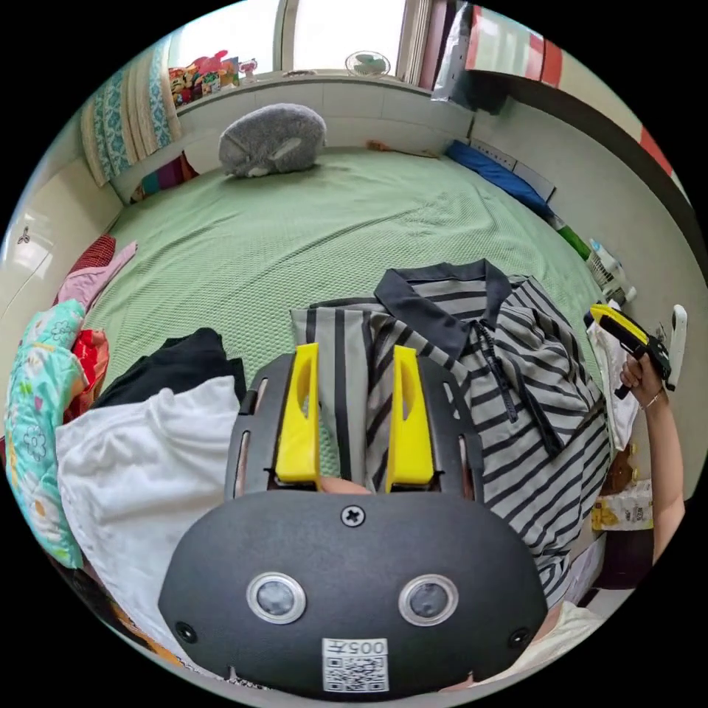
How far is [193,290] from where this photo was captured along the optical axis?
276 millimetres

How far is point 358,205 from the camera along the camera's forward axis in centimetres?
42.3

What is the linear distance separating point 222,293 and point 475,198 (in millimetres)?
803

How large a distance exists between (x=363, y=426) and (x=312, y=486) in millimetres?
119

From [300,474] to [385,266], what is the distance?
12.55 inches

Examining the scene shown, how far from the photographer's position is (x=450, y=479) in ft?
0.197

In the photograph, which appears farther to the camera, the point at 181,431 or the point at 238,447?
the point at 181,431

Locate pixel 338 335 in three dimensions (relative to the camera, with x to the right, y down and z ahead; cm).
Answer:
(-2.0, -2.5, 23.2)

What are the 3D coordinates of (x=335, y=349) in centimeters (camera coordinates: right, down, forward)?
(-2.3, -0.9, 22.2)

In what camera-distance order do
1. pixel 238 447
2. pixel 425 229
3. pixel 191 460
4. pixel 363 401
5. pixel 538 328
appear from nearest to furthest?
pixel 238 447 → pixel 191 460 → pixel 363 401 → pixel 538 328 → pixel 425 229

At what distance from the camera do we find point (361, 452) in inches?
6.73

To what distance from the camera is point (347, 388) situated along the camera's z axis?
191 mm

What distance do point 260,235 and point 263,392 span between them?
1.274 ft

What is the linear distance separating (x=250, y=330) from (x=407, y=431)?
0.782 feet

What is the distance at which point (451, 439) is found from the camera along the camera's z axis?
7.2 centimetres

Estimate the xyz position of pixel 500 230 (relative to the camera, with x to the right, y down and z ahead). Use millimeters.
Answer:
(398, -352, 425)

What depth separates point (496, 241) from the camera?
0.385m

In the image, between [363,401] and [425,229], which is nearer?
[363,401]

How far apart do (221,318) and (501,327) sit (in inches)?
15.83

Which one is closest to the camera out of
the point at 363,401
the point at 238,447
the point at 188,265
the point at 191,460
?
the point at 238,447

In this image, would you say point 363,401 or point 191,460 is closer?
point 191,460

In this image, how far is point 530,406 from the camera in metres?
0.221

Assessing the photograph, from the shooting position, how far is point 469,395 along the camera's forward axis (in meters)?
0.222
